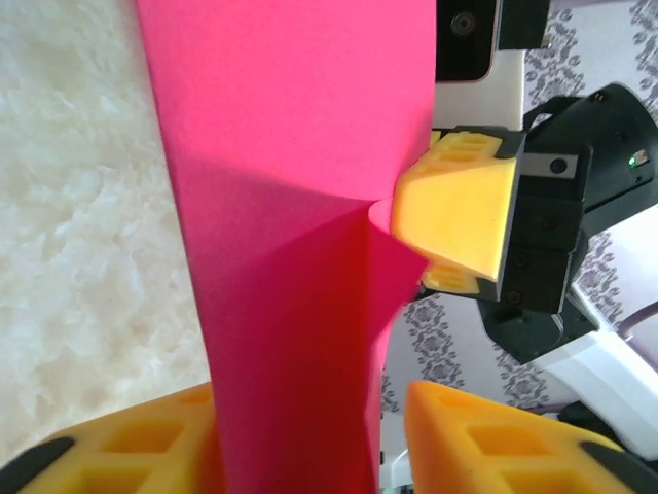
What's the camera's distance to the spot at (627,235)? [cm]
60.8 centimetres
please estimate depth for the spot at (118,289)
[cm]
34.7 centimetres
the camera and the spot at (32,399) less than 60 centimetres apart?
yes
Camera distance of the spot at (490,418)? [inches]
2.8 inches
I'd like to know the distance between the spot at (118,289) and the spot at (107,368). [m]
0.067 metres
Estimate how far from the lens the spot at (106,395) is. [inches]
12.2 inches
